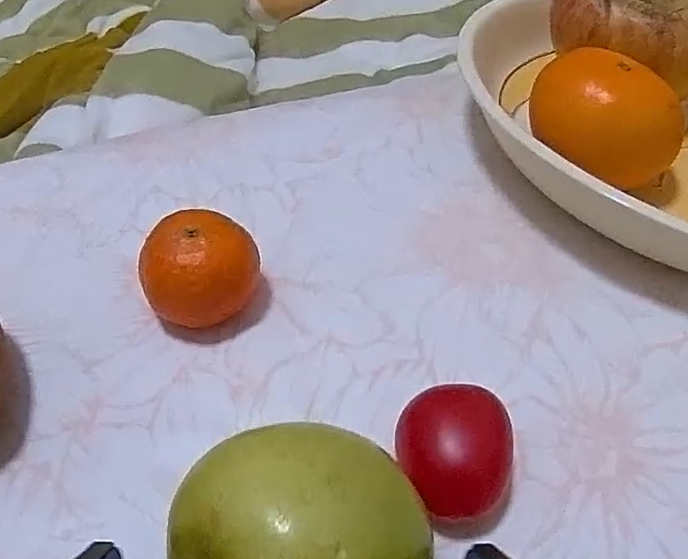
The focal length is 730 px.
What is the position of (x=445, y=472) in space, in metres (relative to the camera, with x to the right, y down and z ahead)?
(0.024, 0.045, 0.166)

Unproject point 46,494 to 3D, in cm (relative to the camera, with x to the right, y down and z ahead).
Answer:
(-8.0, 5.7, 17.9)

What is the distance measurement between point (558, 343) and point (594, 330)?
1.5 centimetres

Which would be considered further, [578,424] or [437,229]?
[437,229]

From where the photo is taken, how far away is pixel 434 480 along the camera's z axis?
0.166m

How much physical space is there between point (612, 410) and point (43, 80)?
0.630m

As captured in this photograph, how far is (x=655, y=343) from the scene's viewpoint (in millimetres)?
219

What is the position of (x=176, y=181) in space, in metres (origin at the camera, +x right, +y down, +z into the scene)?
(-0.063, -0.038, 0.272)

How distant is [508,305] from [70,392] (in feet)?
0.453

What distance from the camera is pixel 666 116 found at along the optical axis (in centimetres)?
23.7

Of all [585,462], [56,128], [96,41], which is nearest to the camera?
[585,462]

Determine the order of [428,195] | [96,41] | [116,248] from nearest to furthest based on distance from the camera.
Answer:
[116,248], [428,195], [96,41]

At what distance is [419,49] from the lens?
73.2 cm

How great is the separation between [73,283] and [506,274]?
145mm

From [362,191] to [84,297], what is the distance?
10.6cm

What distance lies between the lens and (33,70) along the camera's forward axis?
0.669m

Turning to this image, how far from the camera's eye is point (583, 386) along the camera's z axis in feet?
0.679

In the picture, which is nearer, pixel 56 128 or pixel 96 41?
pixel 56 128

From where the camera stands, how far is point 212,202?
26.3 centimetres

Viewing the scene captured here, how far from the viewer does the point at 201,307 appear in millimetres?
209

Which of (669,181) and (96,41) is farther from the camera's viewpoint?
(96,41)

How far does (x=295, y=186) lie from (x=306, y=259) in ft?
0.129

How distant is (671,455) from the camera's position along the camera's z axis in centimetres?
19.1
